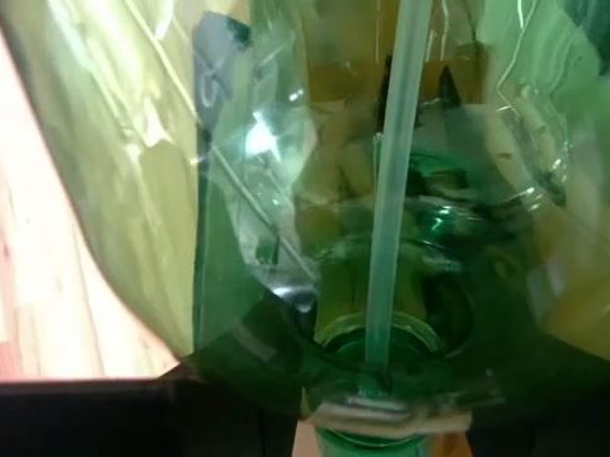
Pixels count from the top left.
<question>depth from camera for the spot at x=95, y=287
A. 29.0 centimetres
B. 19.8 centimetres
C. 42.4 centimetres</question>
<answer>A.</answer>
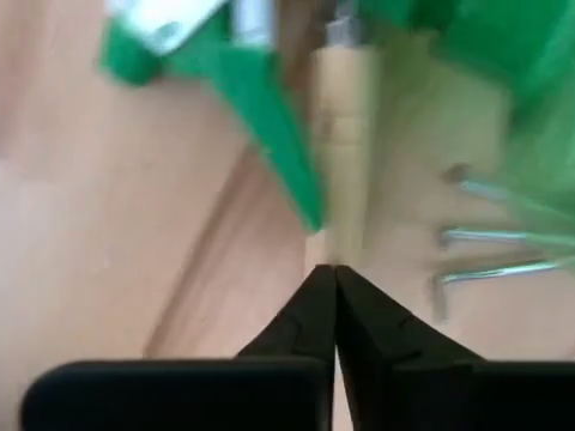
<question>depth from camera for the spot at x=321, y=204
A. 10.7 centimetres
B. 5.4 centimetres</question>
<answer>A.</answer>
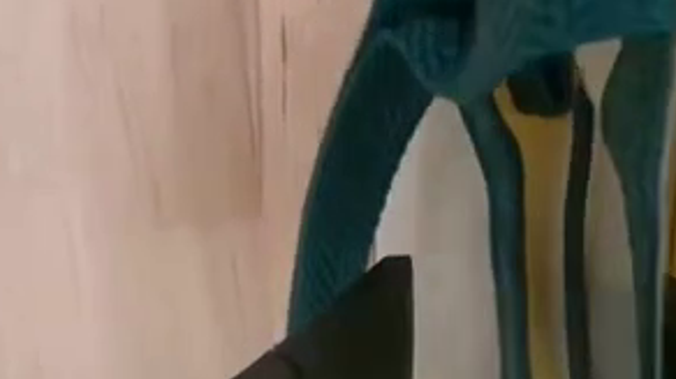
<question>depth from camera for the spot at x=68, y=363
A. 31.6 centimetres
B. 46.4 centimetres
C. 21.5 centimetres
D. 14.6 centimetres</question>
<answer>C.</answer>
